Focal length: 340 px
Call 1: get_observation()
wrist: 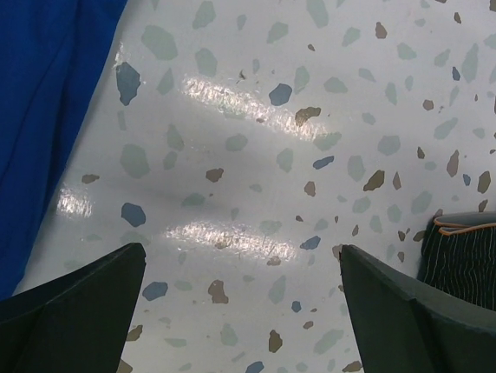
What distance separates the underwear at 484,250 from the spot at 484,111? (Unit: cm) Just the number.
11.2
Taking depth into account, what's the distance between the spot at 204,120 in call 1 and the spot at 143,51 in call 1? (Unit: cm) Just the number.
4.8
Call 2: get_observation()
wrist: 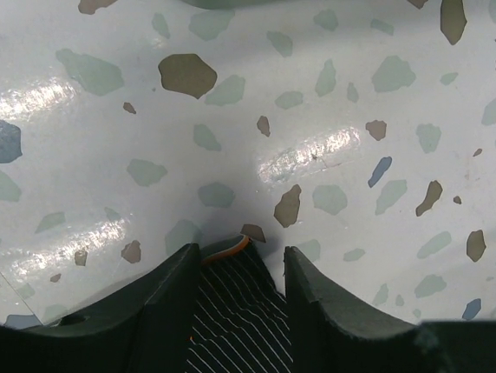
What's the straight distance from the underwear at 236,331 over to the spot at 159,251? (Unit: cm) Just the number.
5.6
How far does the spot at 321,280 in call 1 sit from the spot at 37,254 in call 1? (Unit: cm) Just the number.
18.3
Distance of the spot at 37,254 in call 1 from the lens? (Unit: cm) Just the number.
18.9
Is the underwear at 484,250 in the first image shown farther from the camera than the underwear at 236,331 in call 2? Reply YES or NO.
YES
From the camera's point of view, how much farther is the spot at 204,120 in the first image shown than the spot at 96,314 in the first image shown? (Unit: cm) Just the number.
9.7
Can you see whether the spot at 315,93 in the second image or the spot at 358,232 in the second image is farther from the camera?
spot at 358,232 in the second image
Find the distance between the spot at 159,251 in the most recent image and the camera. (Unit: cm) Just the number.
15.1
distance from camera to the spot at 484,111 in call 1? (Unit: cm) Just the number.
26.0
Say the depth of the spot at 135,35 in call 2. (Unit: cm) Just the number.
12.3
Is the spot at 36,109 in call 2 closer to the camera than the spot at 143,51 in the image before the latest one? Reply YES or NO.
YES
